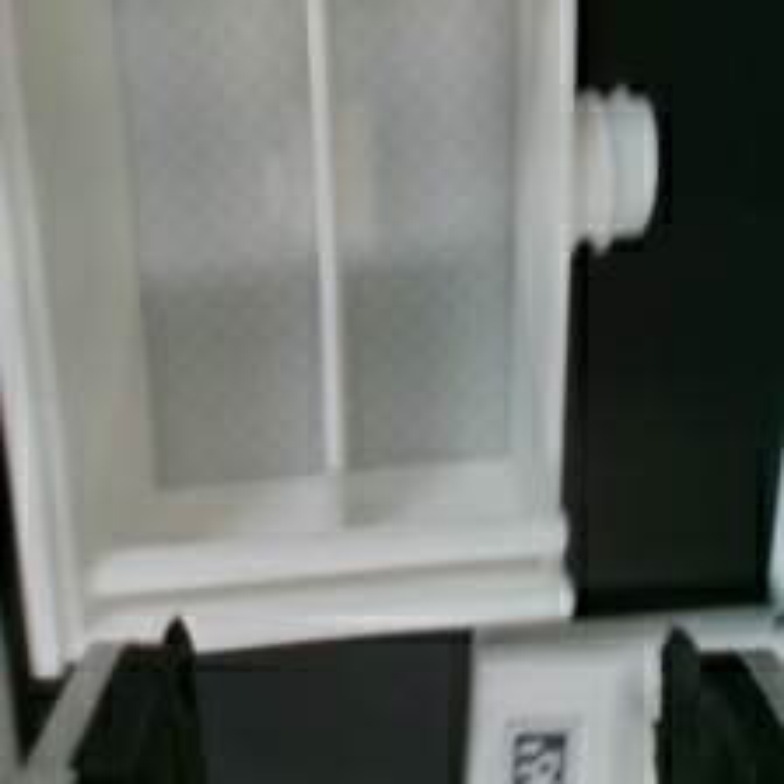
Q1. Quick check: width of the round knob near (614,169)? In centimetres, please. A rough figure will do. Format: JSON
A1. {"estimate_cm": 2}

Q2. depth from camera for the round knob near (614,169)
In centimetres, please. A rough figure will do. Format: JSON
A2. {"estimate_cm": 15}

